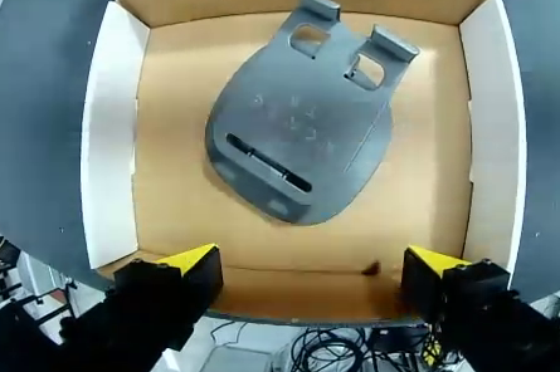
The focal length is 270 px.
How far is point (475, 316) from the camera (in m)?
0.052
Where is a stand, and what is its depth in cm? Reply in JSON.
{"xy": [306, 130], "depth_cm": 10.5}
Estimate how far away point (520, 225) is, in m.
0.081
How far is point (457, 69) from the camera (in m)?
0.121
